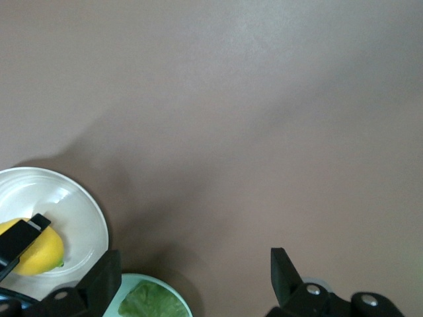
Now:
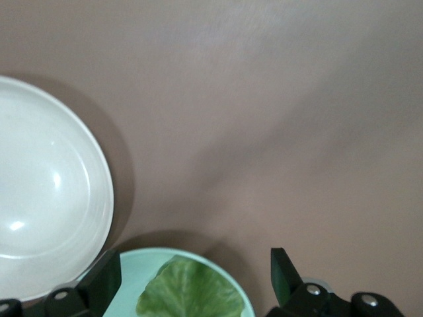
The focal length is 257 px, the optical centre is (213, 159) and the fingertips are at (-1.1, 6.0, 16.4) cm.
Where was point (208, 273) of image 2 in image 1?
[165, 292]
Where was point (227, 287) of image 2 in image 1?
[177, 302]
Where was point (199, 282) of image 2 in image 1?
[159, 298]
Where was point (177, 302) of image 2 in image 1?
[143, 309]
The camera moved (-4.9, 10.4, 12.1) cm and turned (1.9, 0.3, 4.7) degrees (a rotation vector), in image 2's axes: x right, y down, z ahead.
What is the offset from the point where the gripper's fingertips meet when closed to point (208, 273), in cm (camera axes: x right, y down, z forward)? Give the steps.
Match in image 1: (165, 292)
Lens distortion: small
Without the rotation = (165, 292) rotated by (-1.9, -0.3, -4.7) degrees = (174, 307)
Parallax in x = 174 - 208 = -34 px
Pixels from centre = 174 - 213 = -39 px
Depth = (focal length * move right - pixels from centre * move ahead) / parallax = (257 * (-4.9) - (-39) * 12.1) / (-34) = (-1259.3 - (-471.9)) / (-34) = -787.4 / (-34) = 23.2 cm
Right of the camera = (x - centre x) * depth / focal length = (208 - 213) * 23.2 / 257 = -0.5 cm
Down from the camera = (y - centre y) * depth / focal length = (273 - 159) * 23.2 / 257 = 10.3 cm
Offset = (right, down, depth) - fingertips = (-0.5, 10.3, 23.2) - (-1.1, 6.0, 16.4) = (0.6, 4.3, 6.8) cm
Between the fingers? no
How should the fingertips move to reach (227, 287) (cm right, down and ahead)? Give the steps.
Match in image 1: (177, 302)
Lens distortion: small
Without the rotation = (177, 302) rotated by (-1.9, -0.3, -4.7) degrees = (187, 316)
Parallax in x = 187 - 227 = -40 px
Pixels from centre = 187 - 213 = -26 px
Depth = (focal length * move right - pixels from centre * move ahead) / parallax = (257 * (-4.9) - (-26) * 12.1) / (-40) = (-1259.3 - (-314.6)) / (-40) = -944.7 / (-40) = 23.6 cm
Right of the camera = (x - centre x) * depth / focal length = (227 - 213) * 23.6 / 257 = 1.3 cm
Down from the camera = (y - centre y) * depth / focal length = (287 - 159) * 23.6 / 257 = 11.8 cm
Offset = (right, down, depth) - fingertips = (1.3, 11.8, 23.6) - (-1.1, 6.0, 16.4) = (2.4, 5.8, 7.2) cm
Between the fingers? no
